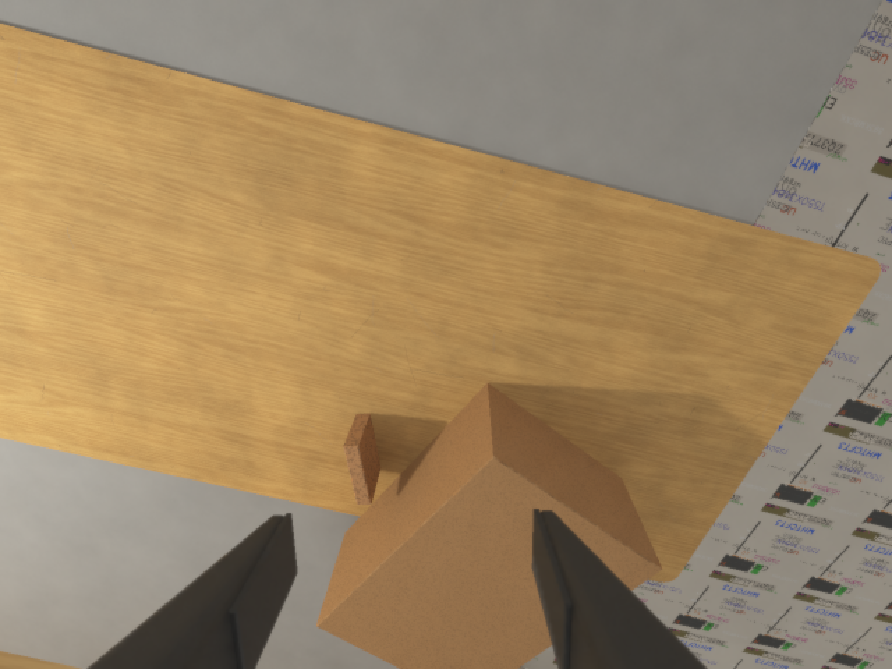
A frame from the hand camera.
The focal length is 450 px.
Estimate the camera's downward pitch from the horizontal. 66°.
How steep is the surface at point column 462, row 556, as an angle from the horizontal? 0°.
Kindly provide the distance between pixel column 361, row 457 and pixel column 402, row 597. 10.0cm.
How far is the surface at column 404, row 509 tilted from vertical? 0°.
